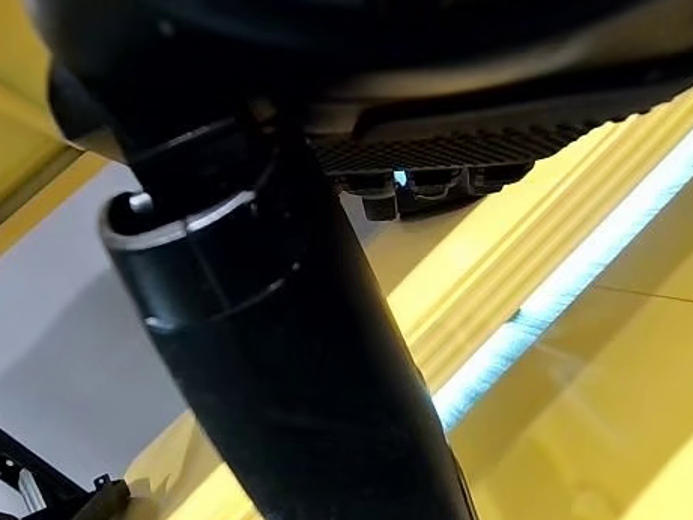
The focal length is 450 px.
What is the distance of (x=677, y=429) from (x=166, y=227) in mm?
558

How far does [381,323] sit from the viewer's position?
66 mm

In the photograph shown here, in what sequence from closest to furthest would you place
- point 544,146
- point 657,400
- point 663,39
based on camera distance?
point 663,39, point 544,146, point 657,400

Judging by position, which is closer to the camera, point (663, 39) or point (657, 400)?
point (663, 39)

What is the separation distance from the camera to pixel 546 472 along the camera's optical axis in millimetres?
516

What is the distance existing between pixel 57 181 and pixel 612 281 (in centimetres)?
82.7

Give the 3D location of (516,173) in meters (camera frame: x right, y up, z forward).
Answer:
(0.035, 0.018, 0.093)

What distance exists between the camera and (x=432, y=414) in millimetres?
72

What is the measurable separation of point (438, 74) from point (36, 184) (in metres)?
0.745

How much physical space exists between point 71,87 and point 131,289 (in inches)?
0.94

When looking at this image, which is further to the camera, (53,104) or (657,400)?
(657,400)

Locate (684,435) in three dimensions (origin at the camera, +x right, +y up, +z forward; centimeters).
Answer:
(34.0, -17.6, 42.8)

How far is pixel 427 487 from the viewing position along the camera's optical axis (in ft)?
0.222

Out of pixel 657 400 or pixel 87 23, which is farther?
pixel 657 400

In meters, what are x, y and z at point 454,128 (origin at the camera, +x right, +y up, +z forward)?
(0.014, 0.017, 0.060)

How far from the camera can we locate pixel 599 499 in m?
0.444

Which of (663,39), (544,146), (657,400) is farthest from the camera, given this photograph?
(657,400)

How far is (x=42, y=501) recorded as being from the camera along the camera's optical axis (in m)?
0.679

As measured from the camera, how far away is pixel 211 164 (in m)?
0.055

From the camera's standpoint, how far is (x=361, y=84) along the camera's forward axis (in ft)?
0.167

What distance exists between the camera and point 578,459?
0.499 meters

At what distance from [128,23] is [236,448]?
5.2cm

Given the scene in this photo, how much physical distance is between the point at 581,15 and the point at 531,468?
1.976ft
